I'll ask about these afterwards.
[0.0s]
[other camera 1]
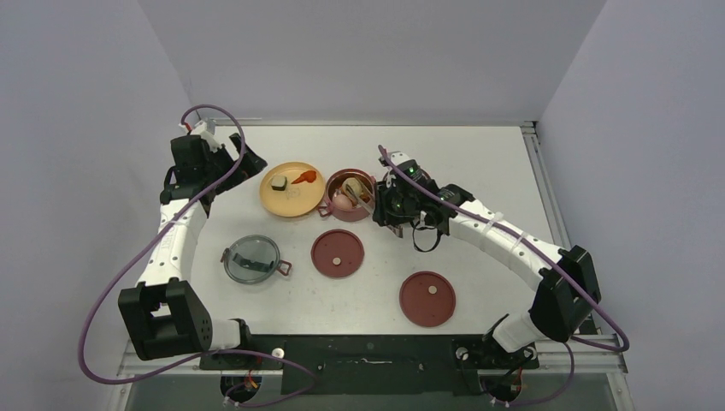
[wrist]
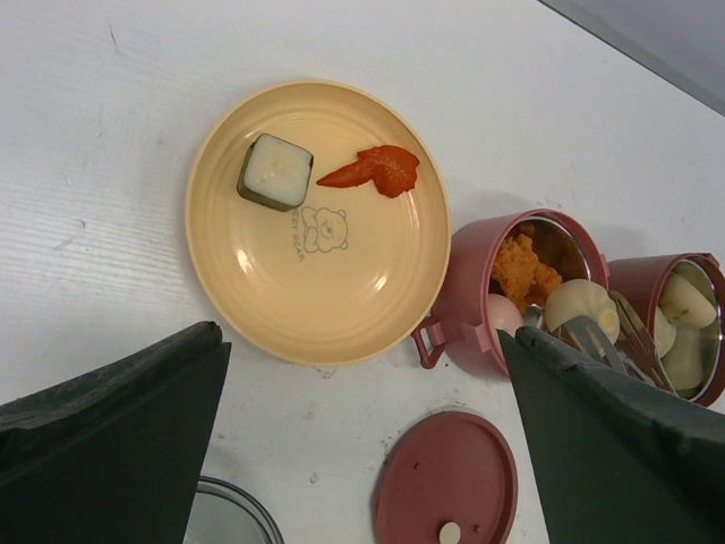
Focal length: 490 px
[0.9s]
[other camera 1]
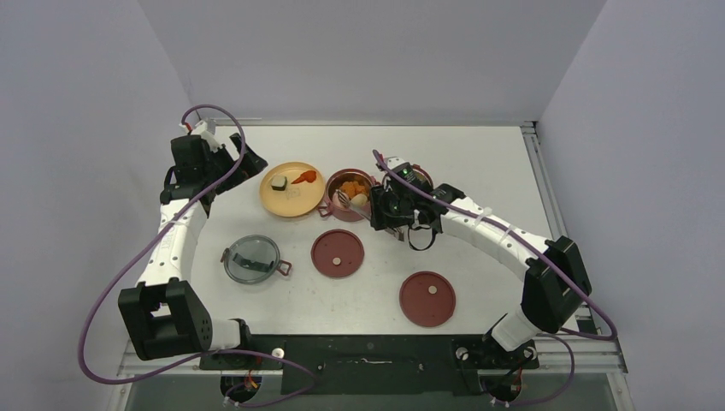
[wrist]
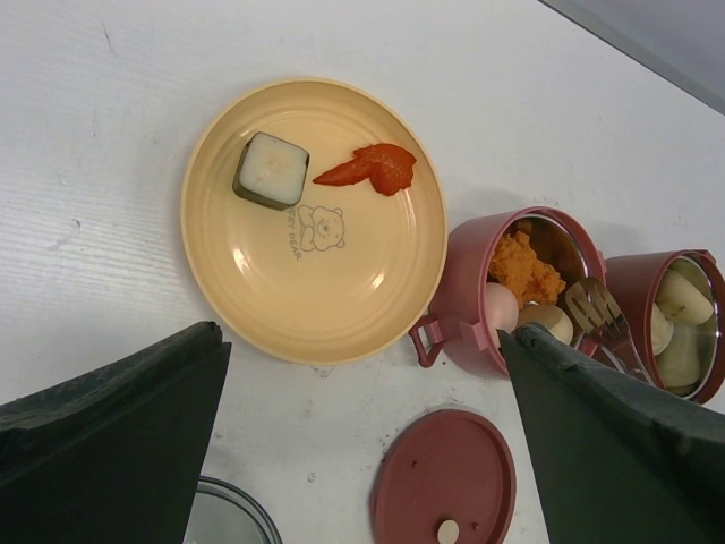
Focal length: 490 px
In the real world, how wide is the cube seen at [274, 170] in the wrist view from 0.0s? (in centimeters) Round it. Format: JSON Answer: {"value_cm": 4}
